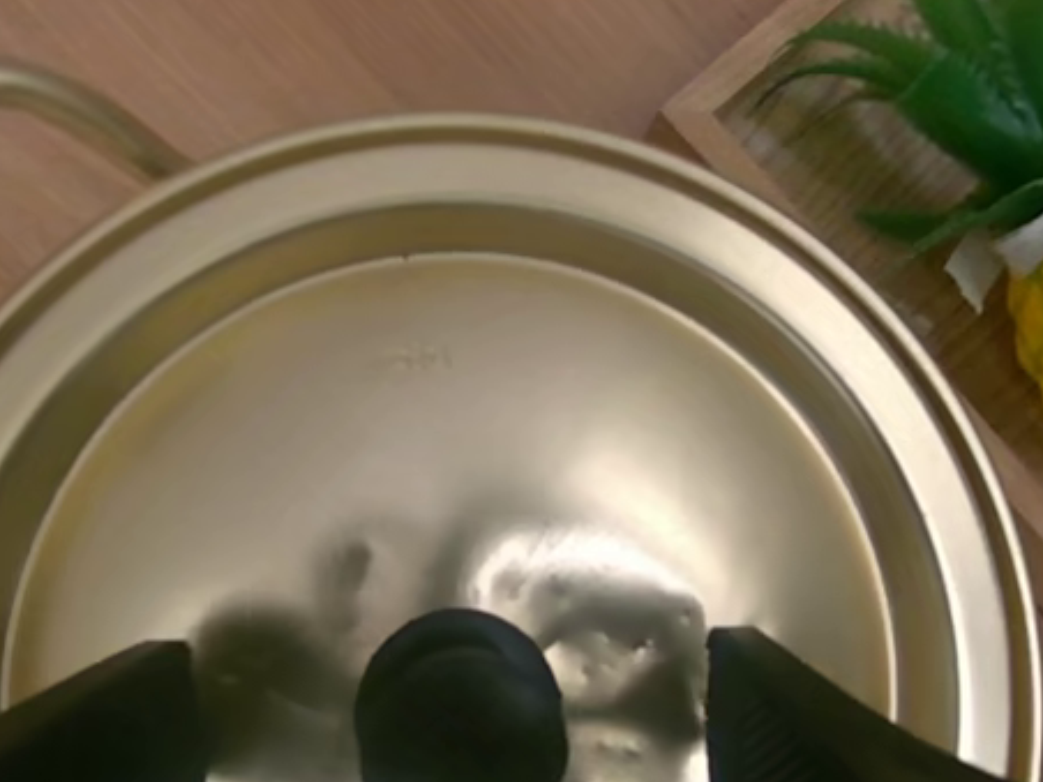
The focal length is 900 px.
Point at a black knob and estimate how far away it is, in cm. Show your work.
Pixel: (458, 718)
Edge pixels: (356, 731), (564, 731)
Size in pixels = 564 - 356 = 208 px
True size ≈ 2.4 cm
Distance = focal length · true size / size in pixels = 900 · 2.4 / 208 = 10.4 cm
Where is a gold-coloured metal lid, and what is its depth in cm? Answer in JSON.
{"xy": [386, 372], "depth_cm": 13.3}
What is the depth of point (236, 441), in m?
0.132
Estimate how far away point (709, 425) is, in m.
0.137
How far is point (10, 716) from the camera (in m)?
0.091
